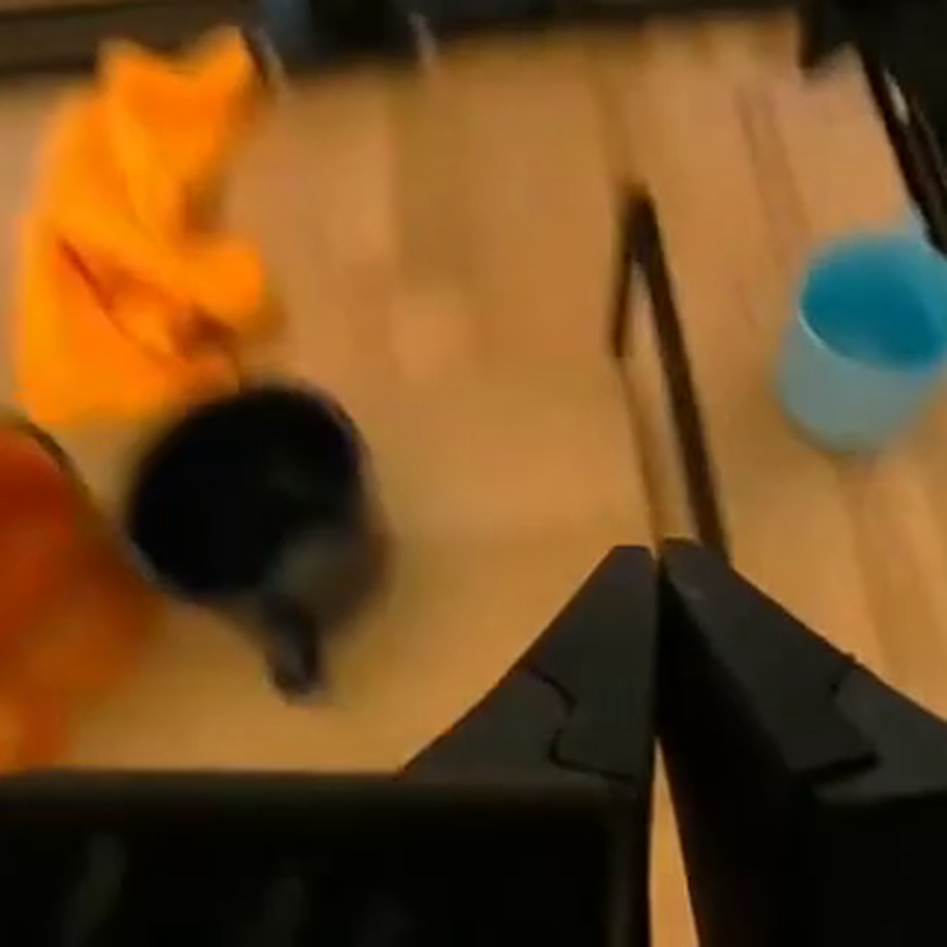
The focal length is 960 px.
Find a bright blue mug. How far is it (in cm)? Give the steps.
Position in the image: (889, 308)
Edge pixels: (802, 429), (931, 246)
Apparent span = √((931 − 802)² + (429 − 246)²) = 224 px
Physical span ≈ 11.4 cm
Distance = focal length × physical span / apparent span = 960 × 11.4 / 224 = 48.9 cm
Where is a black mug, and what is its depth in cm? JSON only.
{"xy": [255, 529], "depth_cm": 42.0}
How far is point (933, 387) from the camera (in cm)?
47.4
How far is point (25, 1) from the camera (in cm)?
69.9
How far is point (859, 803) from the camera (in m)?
0.053
